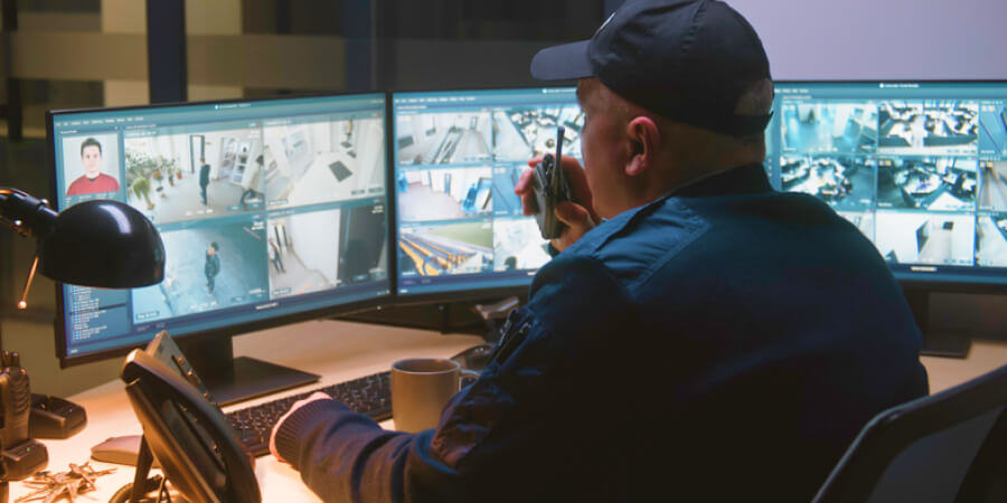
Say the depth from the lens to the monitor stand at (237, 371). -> ~242 cm
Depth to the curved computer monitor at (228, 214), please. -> ~230 cm
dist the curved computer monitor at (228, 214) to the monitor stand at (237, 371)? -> ~27 cm
